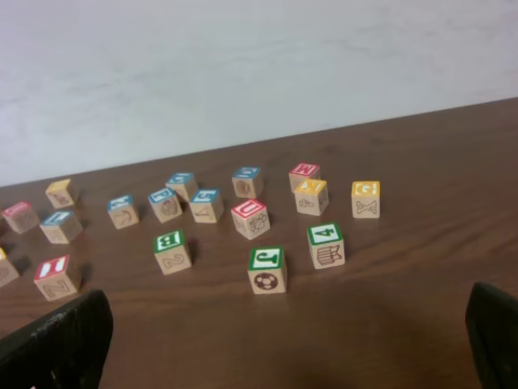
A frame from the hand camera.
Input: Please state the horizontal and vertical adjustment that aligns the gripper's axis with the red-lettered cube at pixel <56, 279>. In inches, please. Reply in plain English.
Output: Shift 8.9 inches left and 5.9 inches down.
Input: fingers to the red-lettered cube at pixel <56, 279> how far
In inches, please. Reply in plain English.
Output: roughly 13.4 inches
